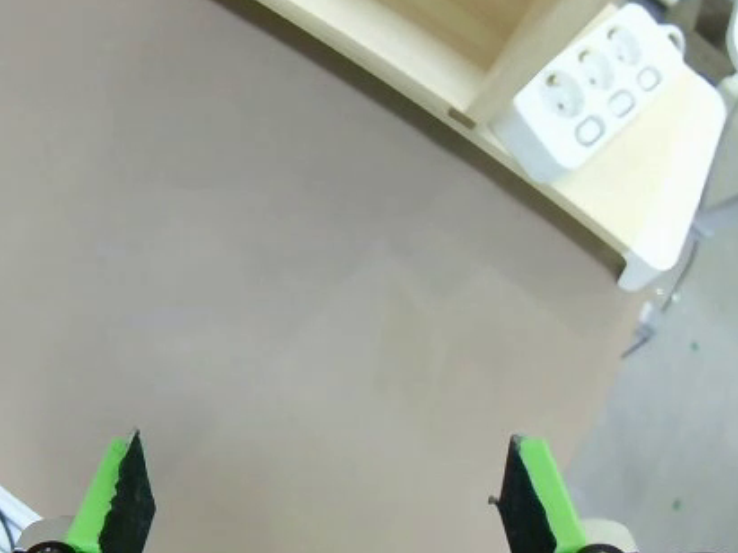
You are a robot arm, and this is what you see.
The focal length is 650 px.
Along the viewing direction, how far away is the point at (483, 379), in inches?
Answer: about 19.2 inches
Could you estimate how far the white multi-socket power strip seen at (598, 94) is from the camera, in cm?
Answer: about 45.1 centimeters
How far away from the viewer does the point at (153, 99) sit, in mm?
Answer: about 466 millimeters
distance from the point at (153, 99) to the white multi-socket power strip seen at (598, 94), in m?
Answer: about 0.336 meters
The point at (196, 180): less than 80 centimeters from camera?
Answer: yes
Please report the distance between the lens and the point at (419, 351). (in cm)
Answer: about 48.0 centimeters
